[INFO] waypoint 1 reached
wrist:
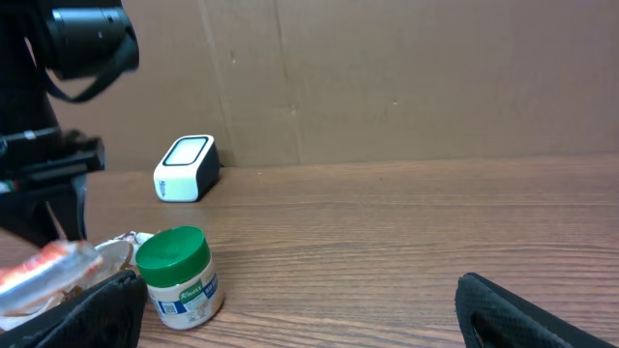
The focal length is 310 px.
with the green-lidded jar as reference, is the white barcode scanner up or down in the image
Up
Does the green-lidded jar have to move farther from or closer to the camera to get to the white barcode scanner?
Farther
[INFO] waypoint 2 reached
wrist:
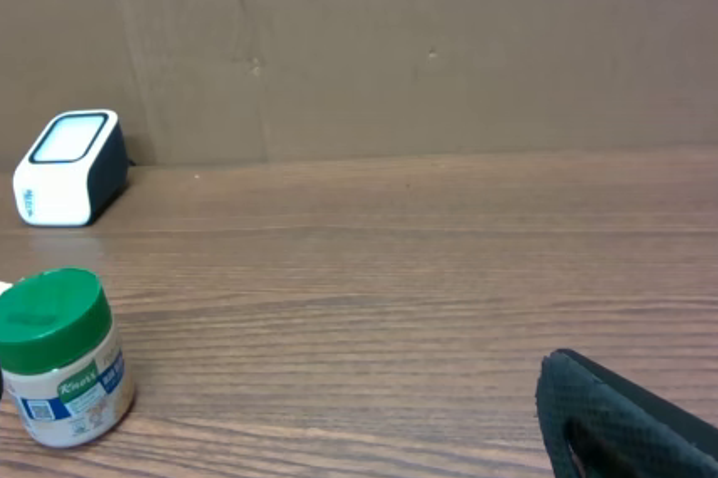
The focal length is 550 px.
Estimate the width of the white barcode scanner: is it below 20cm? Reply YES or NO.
YES
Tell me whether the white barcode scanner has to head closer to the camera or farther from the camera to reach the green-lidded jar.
Closer
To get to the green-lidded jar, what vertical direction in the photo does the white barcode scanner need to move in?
Down
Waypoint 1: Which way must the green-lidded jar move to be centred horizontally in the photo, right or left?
Right
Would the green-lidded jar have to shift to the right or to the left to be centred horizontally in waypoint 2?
Right
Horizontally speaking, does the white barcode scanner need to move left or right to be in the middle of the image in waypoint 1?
Right
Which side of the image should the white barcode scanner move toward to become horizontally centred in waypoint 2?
Right
